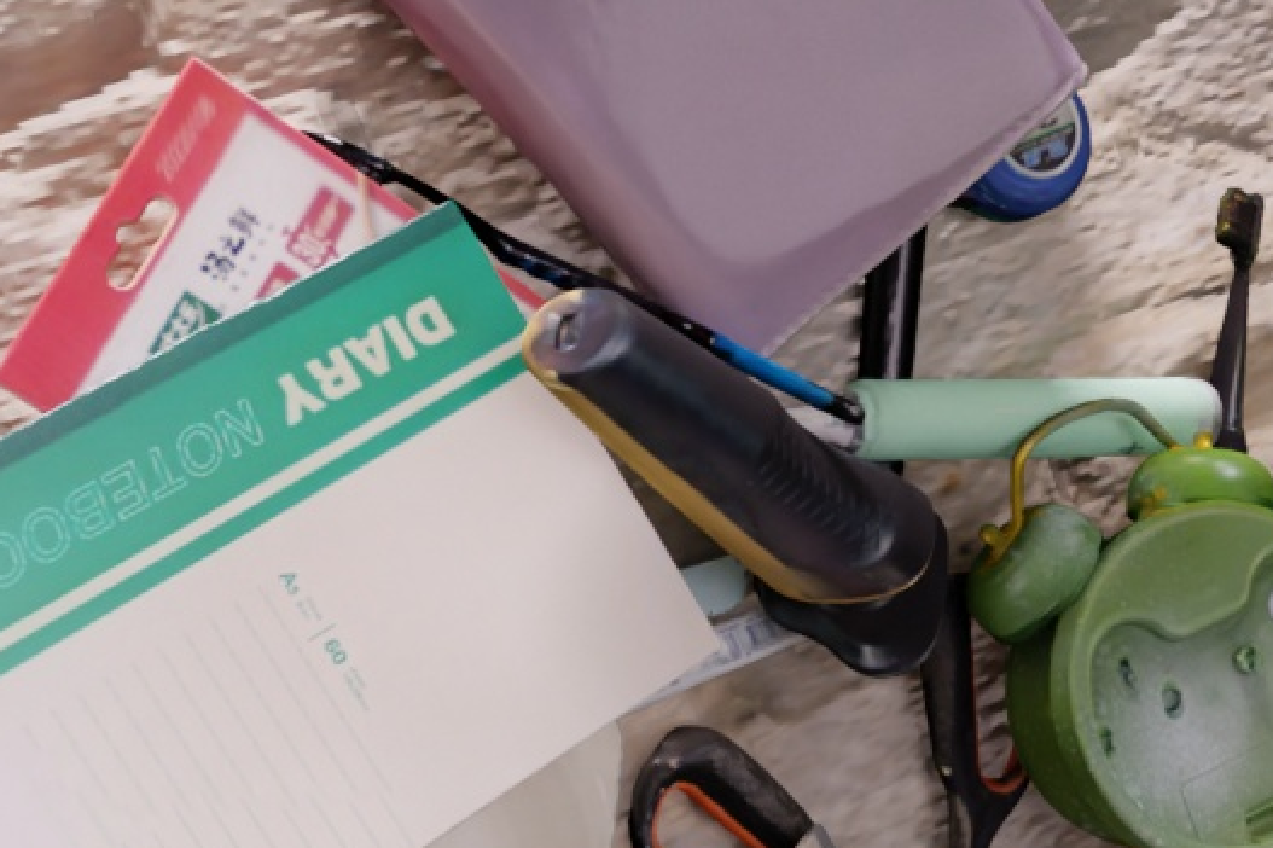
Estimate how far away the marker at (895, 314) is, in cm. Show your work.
Edges: (919, 228), (906, 378)
Actual span across the line of sight ≈ 4.9 cm
Span in pixels = √((919 - 906)² + (378 - 228)²) = 151 px
Focal length ≈ 2220 px
Depth = focal length × actual span / span in pixels = 2220 × 4.9 / 151 = 72.0 cm
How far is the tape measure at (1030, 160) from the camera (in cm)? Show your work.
Edges: (952, 206), (1076, 91)
Actual span across the line of sight ≈ 5.6 cm
Span in pixels = √((1076 - 952)² + (206 - 91)²) = 169 px
Depth = focal length × actual span / span in pixels = 2220 × 5.6 / 169 = 73.6 cm
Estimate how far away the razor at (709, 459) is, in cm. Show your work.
Edges: (527, 343), (940, 617)
Actual span across the line of sight ≈ 14.4 cm
Span in pixels = √((940 - 527)² + (617 - 343)²) = 496 px
Depth = focal length × actual span / span in pixels = 2220 × 14.4 / 496 = 64.5 cm
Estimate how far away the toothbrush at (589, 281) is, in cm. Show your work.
Edges: (310, 138), (863, 420)
Actual span across the line of sight ≈ 18.0 cm
Span in pixels = √((863 - 310)² + (420 - 138)²) = 621 px
Depth = focal length × actual span / span in pixels = 2220 × 18.0 / 621 = 64.3 cm
